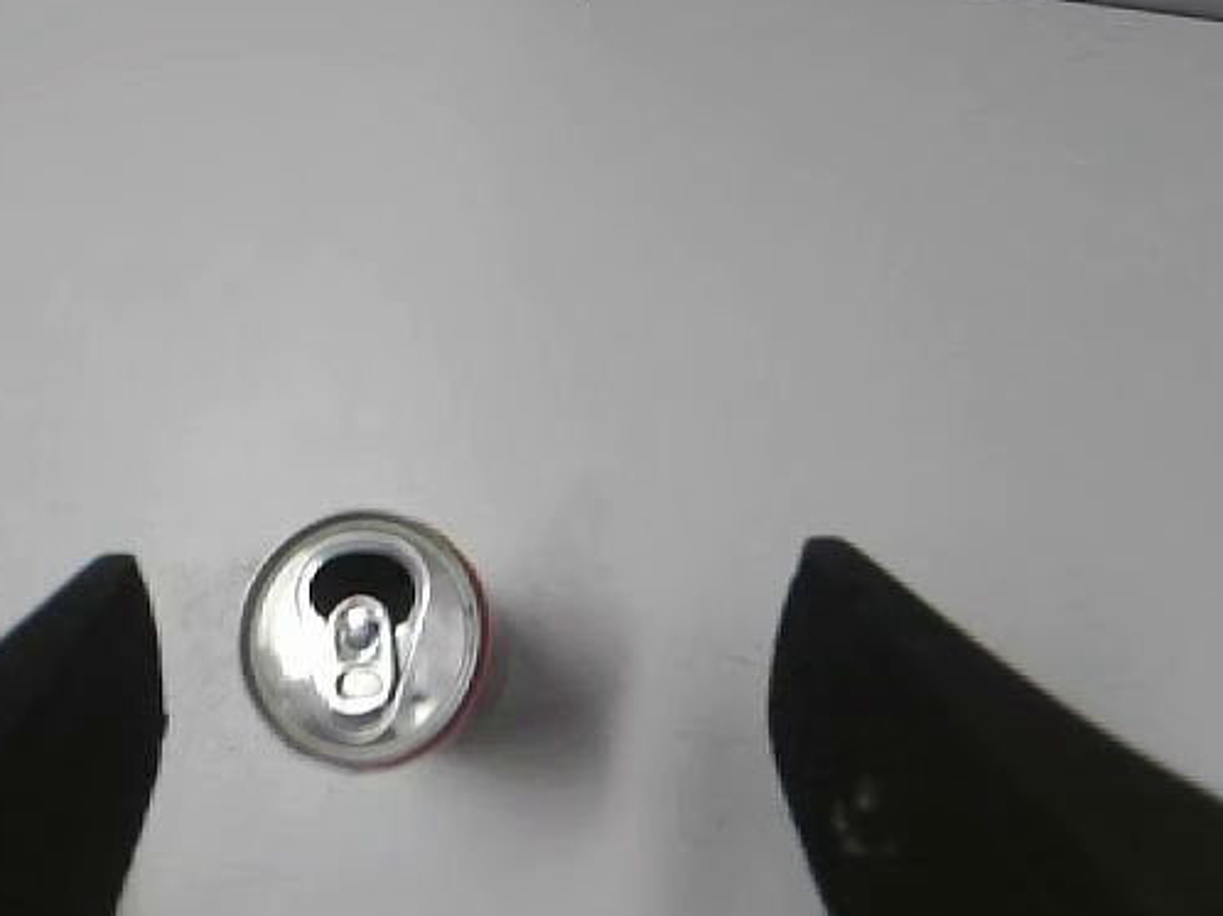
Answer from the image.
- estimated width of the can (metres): 0.054
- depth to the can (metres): 0.259
